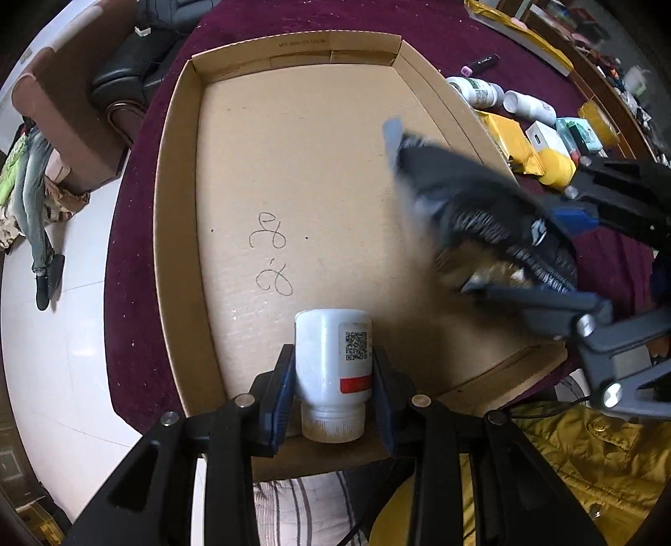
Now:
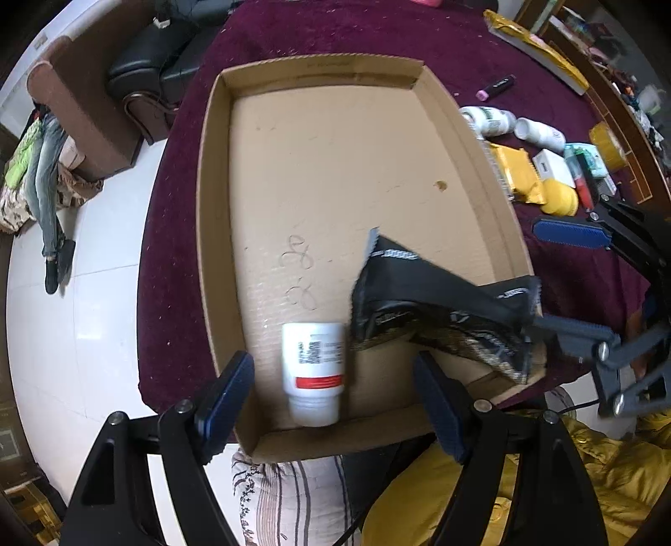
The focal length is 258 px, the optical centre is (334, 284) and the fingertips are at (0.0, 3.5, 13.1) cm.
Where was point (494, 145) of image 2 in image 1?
[484, 113]
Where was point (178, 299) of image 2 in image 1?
[142, 294]
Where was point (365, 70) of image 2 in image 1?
[341, 47]
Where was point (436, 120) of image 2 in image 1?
[419, 94]
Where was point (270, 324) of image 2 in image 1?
[239, 314]
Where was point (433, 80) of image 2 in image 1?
[413, 53]
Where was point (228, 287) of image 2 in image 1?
[192, 276]
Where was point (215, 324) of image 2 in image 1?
[173, 319]
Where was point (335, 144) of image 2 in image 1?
[310, 120]
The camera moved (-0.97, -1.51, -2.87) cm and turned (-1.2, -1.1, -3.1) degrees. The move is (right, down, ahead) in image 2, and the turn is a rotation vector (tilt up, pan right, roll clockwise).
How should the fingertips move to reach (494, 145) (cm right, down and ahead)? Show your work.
Same point in image 1: (484, 113)
Lens distortion: too large to triangulate
Depth ≈ 18.9 cm
Right of the camera ≈ 15.7 cm
Down from the camera ≈ -13.5 cm
Offset = (right, down, depth) - fingertips = (15.7, -13.5, 18.9) - (0.0, 3.5, 13.1) = (15.7, -17.0, 5.8) cm
If I closed now, would that point be between the fingertips? no
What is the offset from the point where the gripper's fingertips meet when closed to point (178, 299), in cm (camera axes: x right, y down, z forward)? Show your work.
Same point in image 1: (142, 294)
Lens distortion: too large to triangulate
Depth ≈ 17.1 cm
Right of the camera ≈ -11.9 cm
Down from the camera ≈ 1.2 cm
Offset = (right, down, depth) - fingertips = (-11.9, 1.2, 17.1) - (0.0, 3.5, 13.1) = (-11.9, -2.3, 4.0) cm
If I closed now, would that point be between the fingertips? no
